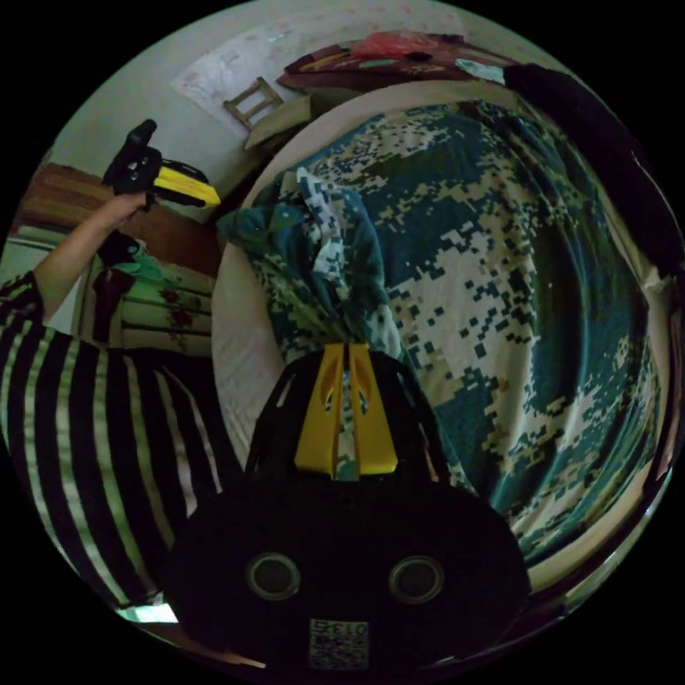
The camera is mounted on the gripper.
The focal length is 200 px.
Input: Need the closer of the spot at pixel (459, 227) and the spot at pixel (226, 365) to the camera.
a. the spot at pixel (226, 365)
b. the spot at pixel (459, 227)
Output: b
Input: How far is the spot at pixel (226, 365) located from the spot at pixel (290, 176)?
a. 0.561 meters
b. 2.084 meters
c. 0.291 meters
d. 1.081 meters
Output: c
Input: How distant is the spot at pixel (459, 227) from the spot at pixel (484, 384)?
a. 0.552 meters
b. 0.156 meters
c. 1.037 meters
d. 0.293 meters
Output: b
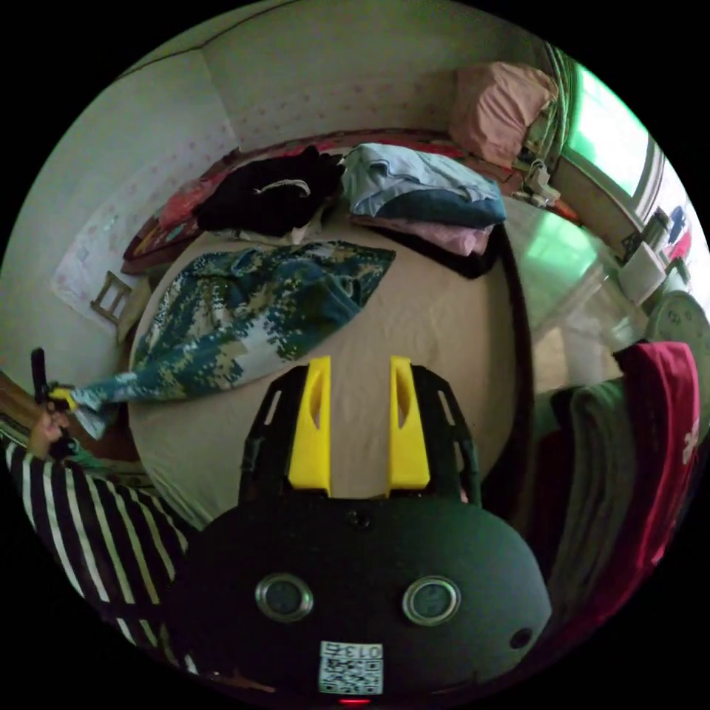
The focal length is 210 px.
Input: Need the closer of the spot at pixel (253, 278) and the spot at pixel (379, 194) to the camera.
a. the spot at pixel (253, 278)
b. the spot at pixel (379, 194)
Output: b
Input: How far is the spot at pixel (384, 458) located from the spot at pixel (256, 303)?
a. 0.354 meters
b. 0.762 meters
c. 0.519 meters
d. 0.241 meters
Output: a
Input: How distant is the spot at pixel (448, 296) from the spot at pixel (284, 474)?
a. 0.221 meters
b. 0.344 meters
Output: b
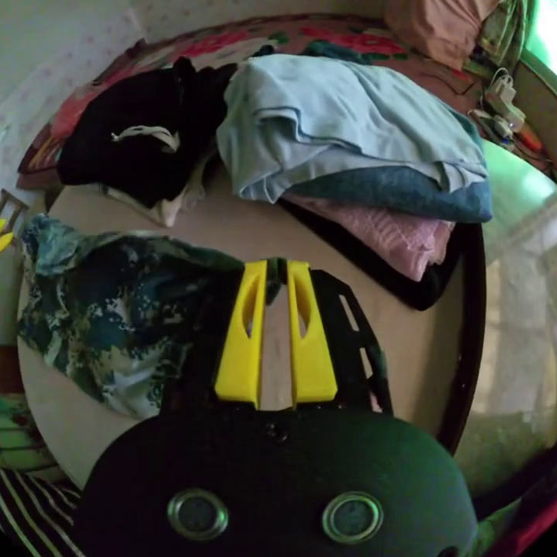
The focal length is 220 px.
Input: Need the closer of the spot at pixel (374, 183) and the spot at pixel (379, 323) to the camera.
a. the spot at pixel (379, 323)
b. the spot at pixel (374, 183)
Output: b
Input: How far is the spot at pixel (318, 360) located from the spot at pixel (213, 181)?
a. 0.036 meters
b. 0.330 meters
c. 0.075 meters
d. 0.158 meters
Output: b
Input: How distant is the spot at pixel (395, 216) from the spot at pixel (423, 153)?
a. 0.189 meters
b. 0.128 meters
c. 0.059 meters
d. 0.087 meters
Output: d
